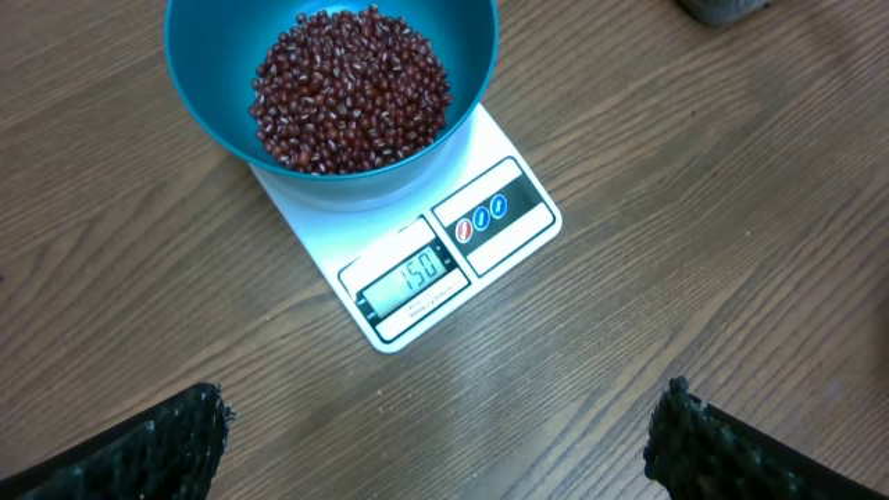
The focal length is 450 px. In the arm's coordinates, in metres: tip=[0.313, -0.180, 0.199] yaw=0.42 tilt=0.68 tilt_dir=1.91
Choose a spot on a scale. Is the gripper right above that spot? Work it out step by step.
Scale: at (486, 257)
Where the gripper would land: (425, 371)
Offset right in the picture ≈ 0.039 m
Offset up in the picture ≈ 0.073 m
Picture right, in the arm's axes = (cos(yaw), sin(yaw)) = (cos(0.42), sin(0.42)) = (0.913, 0.408)
Picture up, in the arm's axes = (-sin(yaw), cos(yaw)) = (-0.408, 0.913)
Move = offset right × picture right + offset up × picture up = 0.039 × (0.913, 0.408) + 0.073 × (-0.408, 0.913) = (0.006, 0.083) m
New position = tip + move = (0.313, -0.180) + (0.006, 0.083) = (0.319, -0.097) m
Length of the move = √(0.006² + 0.083²) = 0.083 m
Lined up (within 0.02 m)? 0.083 ≥ 0.02, so no
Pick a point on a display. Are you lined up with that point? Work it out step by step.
Display: at (410, 274)
Where the gripper would land: (425, 371)
Offset right in the picture ≈ -0.011 m
Offset up in the picture ≈ 0.061 m
Picture right, in the arm's axes = (cos(yaw), sin(yaw)) = (cos(0.42), sin(0.42)) = (0.913, 0.408)
Picture up, in the arm's axes = (-sin(yaw), cos(yaw)) = (-0.408, 0.913)
Move = offset right × picture right + offset up × picture up = -0.011 × (0.913, 0.408) + 0.061 × (-0.408, 0.913) = (-0.035, 0.051) m
New position = tip + move = (0.313, -0.180) + (-0.035, 0.051) = (0.278, -0.129) m
Length of the move = √((-0.035)² + 0.051²) = 0.062 m
Lined up (within 0.02 m)? 0.062 ≥ 0.02, so no
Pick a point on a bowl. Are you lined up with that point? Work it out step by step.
Bowl: at (210, 85)
Where the gripper would land: (425, 371)
Offset right in the picture ≈ -0.122 m
Offset up in the picture ≈ 0.154 m
Picture right, in the arm's axes = (cos(yaw), sin(yaw)) = (cos(0.42), sin(0.42)) = (0.913, 0.408)
Picture up, in the arm's axes = (-sin(yaw), cos(yaw)) = (-0.408, 0.913)
Move = offset right × picture right + offset up × picture up = -0.122 × (0.913, 0.408) + 0.154 × (-0.408, 0.913) = (-0.174, 0.091) m
New position = tip + move = (0.313, -0.180) + (-0.174, 0.091) = (0.139, -0.089) m
Length of the move = √((-0.174)² + 0.091²) = 0.196 m
Lined up (within 0.02 m)? 0.196 ≥ 0.02, so no
